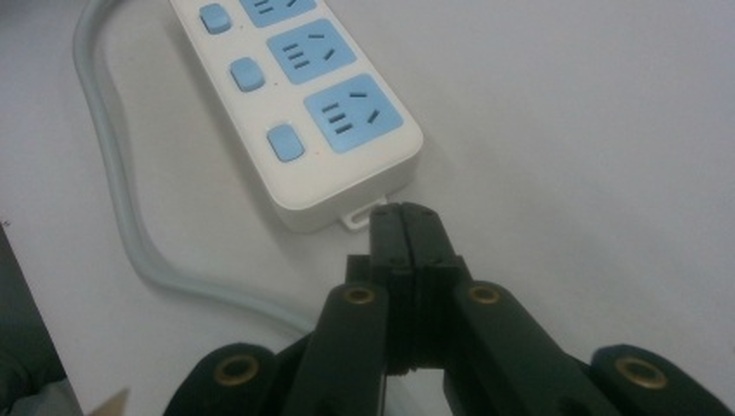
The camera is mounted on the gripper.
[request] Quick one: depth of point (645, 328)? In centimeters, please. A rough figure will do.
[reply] about 16 centimeters
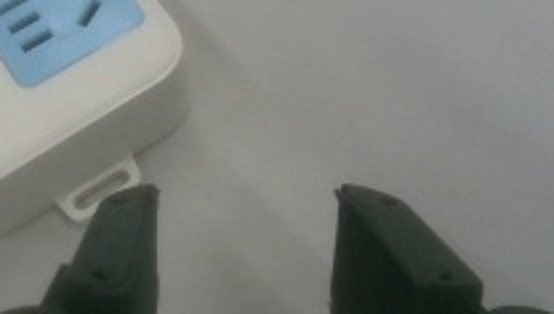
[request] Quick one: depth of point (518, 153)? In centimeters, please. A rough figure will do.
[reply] about 16 centimeters
